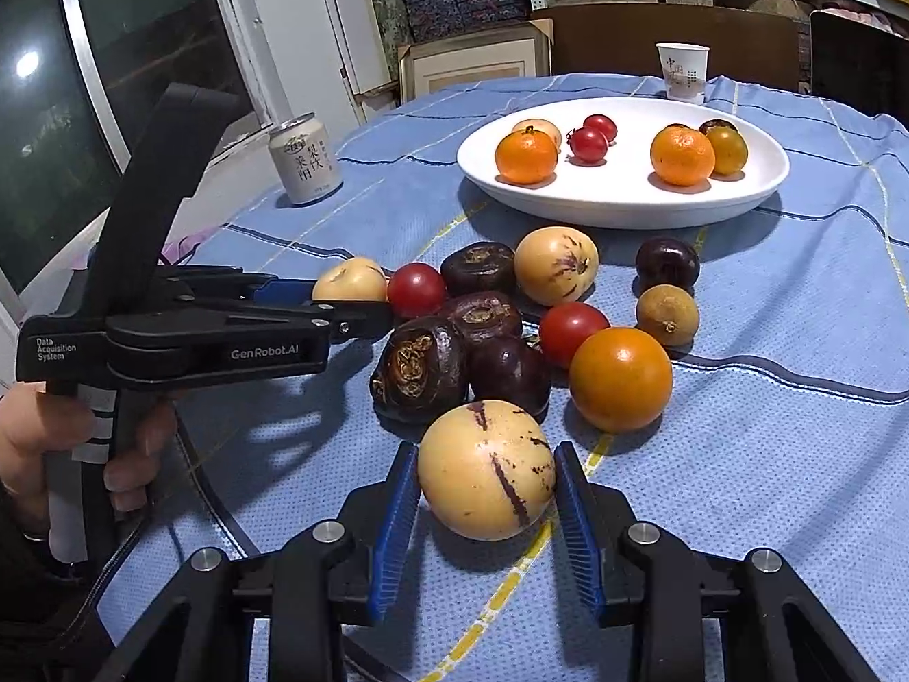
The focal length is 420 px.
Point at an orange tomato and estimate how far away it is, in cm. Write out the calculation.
Pixel: (621, 380)
Edges: (620, 327), (620, 433)
Apparent size = 433 − 327 = 106 px
Physical size ≈ 3.7 cm
Depth = focal length × physical size / apparent size = 420 × 3.7 / 106 = 14.7 cm
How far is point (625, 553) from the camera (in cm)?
7.2
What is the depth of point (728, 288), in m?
0.20
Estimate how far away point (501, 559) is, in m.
0.12
